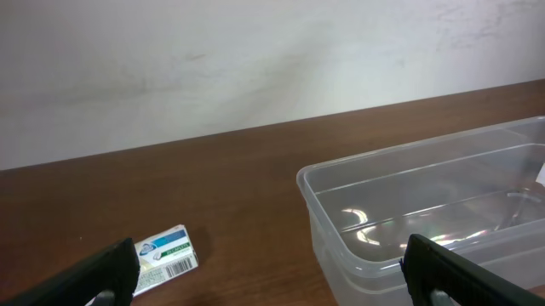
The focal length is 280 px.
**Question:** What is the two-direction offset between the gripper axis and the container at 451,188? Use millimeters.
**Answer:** 218 millimeters right, then 113 millimeters down

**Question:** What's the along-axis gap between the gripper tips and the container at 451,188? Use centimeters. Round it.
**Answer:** approximately 21 centimeters

